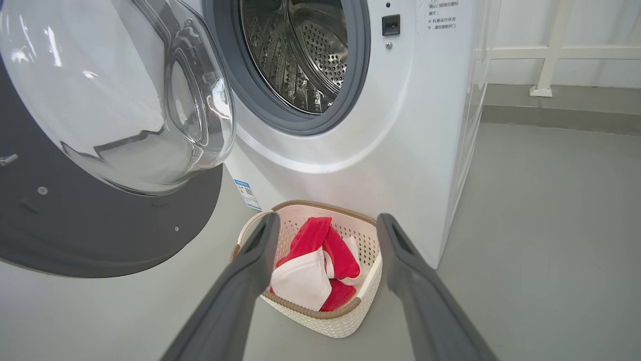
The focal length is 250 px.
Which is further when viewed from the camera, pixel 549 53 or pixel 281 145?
pixel 549 53

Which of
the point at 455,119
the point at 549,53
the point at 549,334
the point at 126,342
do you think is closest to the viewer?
the point at 455,119

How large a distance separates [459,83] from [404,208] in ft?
0.772

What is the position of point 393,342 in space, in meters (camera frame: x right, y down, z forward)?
(0.142, 0.272, 0.470)

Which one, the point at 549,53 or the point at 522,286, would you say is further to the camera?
the point at 549,53

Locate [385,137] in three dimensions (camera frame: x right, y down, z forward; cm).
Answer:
(10.4, -10.3, 39.5)

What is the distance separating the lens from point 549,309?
45.8 cm

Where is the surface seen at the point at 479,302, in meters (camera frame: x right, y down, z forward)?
(0.327, 0.206, 0.496)

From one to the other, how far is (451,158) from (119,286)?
944 millimetres

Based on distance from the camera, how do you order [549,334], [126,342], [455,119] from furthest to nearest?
[126,342] → [549,334] → [455,119]

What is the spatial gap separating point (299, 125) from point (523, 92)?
1.092m

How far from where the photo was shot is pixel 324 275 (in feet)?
1.588

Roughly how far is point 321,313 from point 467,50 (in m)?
0.402

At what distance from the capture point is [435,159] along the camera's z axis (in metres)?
0.376

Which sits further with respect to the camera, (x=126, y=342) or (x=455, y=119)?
(x=126, y=342)

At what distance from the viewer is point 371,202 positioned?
20.05 inches

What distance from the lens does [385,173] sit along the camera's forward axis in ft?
1.452

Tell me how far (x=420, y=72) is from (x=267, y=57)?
0.394 meters

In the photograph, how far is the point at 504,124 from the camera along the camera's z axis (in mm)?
997

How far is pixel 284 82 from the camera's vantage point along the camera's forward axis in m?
0.595

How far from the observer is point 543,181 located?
0.724 m

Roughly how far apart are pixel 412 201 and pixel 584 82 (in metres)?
1.200

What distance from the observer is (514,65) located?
1.035m
